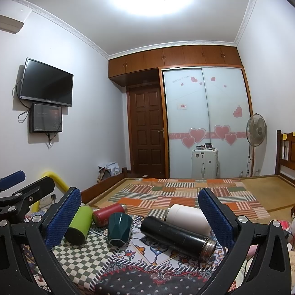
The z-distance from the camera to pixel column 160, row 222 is 0.3 m.
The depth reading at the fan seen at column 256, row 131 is 1.4 m.
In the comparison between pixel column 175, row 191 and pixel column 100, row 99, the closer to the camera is pixel column 175, row 191.
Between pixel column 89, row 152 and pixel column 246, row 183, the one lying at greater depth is pixel column 89, row 152.
